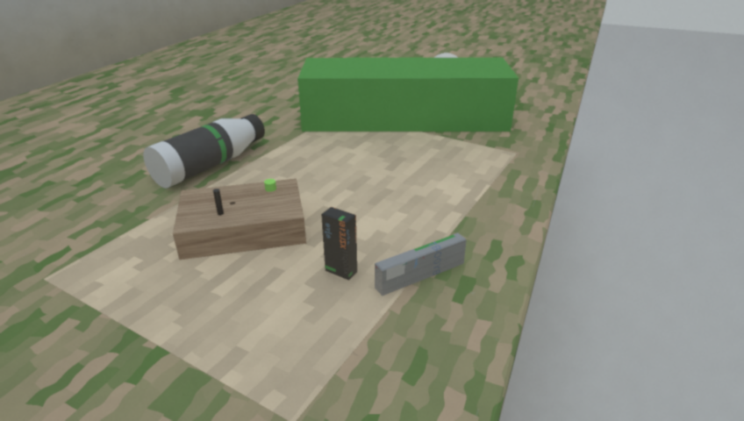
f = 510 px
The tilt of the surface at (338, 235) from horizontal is 90 deg.
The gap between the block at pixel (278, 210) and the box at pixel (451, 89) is 17 centimetres.
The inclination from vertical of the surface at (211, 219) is 90 deg.
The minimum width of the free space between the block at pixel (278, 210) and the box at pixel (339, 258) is 4 centimetres.
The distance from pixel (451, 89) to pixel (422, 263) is 29 centimetres.
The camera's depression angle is 32 deg.
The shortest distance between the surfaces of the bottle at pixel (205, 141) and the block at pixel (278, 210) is 5 centimetres.
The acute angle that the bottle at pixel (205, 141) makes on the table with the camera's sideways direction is 54 deg.
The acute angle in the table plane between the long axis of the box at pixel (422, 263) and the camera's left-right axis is 30 deg.
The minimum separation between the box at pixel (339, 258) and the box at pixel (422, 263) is 2 centimetres.
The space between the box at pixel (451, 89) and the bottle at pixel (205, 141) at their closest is 5 centimetres.
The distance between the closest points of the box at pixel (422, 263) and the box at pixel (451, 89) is 25 centimetres.
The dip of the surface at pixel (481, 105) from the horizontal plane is 90 deg.
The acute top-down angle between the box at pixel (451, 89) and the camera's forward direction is 89 deg.
